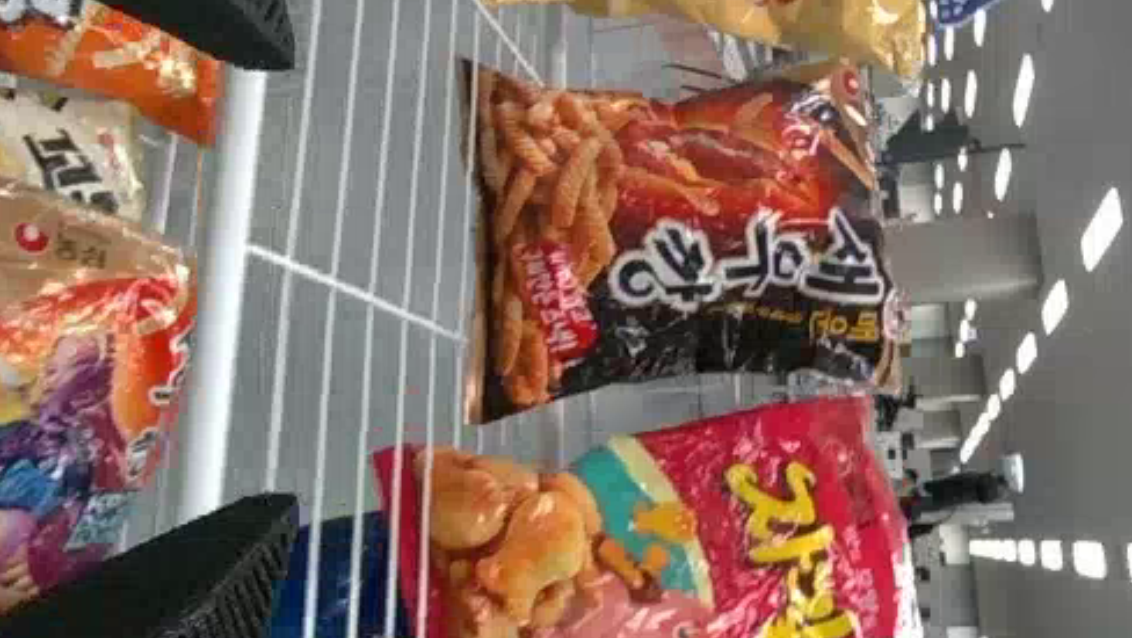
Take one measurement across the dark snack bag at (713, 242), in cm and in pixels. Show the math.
Real size ≈ 18.4 cm
Opposite edges: (477, 244), (879, 242)
Apparent size = sqrt((879 - 477)^2 + (244 - 242)^2) = 402 px
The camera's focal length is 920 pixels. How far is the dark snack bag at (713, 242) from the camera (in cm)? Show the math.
Depth = focal length * real size / apparent size = 920 * 18.4 / 402 = 42.1 cm
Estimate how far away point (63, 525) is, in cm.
42.7
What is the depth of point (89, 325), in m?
0.412
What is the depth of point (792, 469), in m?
0.408
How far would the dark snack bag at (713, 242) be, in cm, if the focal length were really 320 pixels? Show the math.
Depth = focal length * real size / apparent size = 320 * 18.4 / 402 = 14.6 cm
